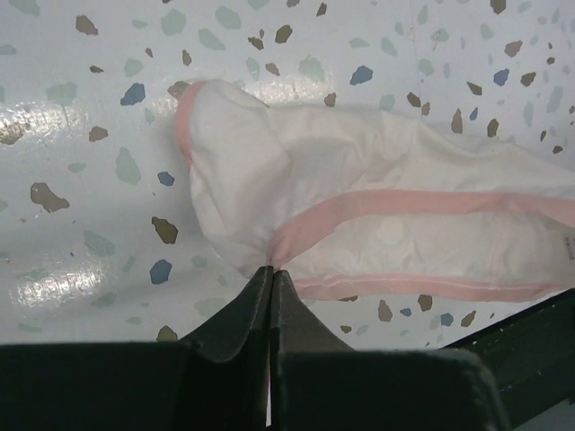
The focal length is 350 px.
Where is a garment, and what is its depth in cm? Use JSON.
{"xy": [356, 199], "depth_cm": 22.2}
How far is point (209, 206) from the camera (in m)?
0.169
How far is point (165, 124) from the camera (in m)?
0.202
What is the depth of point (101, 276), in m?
0.200
